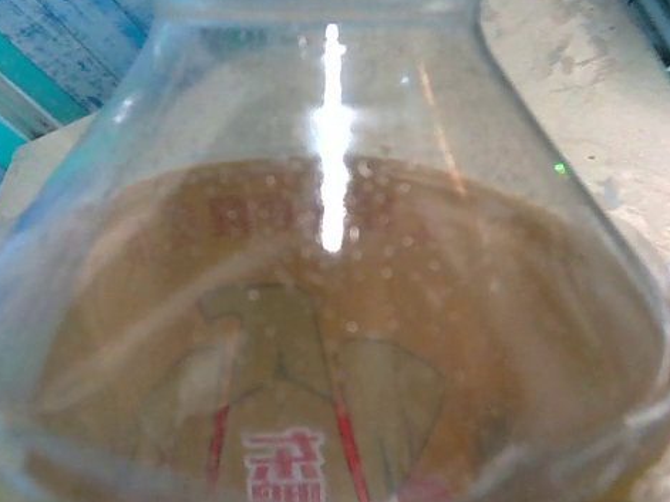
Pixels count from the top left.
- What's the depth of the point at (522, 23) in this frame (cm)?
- 43.9 cm
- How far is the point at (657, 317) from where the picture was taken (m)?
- 0.287 m
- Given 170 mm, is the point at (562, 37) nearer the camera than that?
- no
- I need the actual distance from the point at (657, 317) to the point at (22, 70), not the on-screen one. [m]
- 0.772 m
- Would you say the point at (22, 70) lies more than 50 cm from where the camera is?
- yes
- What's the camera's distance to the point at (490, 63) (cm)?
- 42.5 cm
